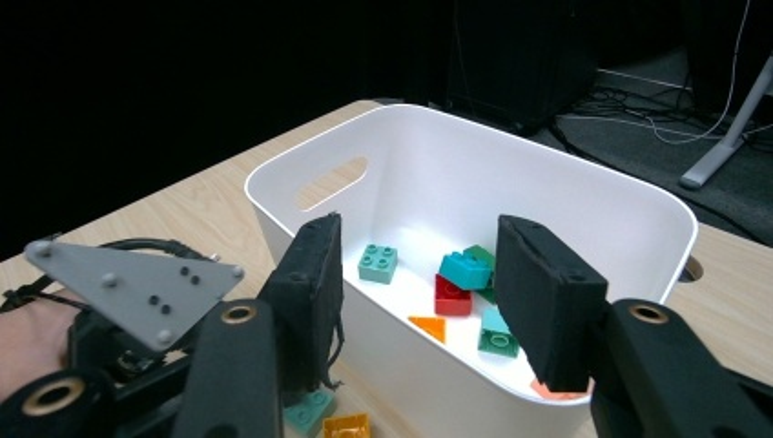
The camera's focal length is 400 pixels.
### Measure how far the teal brick located at [378, 261] and the red brick located at [451, 298] are from each other. (in inches)
3.1 inches

### Does a 0.64 inches opening suffice to grasp the teal brick located at [378, 261] across its width? (Y/N)
N

### Compute the depth of the teal brick located at [378, 261] in camera coordinates. (in inches)
15.0 inches

